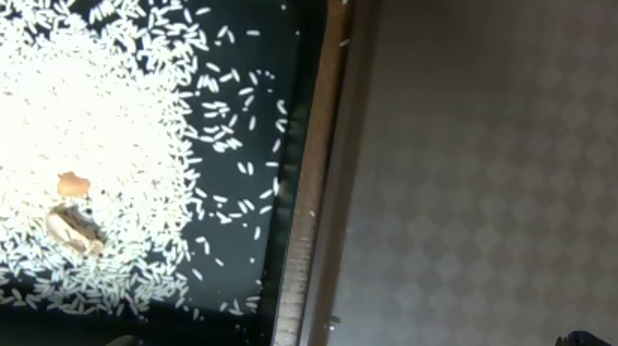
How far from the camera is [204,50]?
0.238 m

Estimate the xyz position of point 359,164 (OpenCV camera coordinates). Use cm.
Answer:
(2.5, -0.4, 24.2)

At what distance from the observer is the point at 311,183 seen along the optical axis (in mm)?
240

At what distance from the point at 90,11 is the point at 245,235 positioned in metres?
0.127

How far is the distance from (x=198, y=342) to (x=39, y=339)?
2.81 inches

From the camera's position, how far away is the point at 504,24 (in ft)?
0.792

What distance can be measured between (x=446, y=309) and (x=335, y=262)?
0.208 ft

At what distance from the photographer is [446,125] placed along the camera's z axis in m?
0.243

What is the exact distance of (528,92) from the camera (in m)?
0.243

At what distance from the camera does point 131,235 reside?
241 mm

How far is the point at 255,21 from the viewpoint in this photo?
239 millimetres

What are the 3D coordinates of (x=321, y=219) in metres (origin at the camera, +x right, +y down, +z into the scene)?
(0.007, 0.023, 0.240)

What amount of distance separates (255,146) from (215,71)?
4.0 cm

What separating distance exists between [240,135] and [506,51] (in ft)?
0.460

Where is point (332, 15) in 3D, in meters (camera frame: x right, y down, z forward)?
(0.012, -0.076, 0.239)

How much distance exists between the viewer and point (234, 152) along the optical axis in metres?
0.241

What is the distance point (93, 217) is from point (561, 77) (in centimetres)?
24.4

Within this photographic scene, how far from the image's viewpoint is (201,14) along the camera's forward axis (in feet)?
0.780
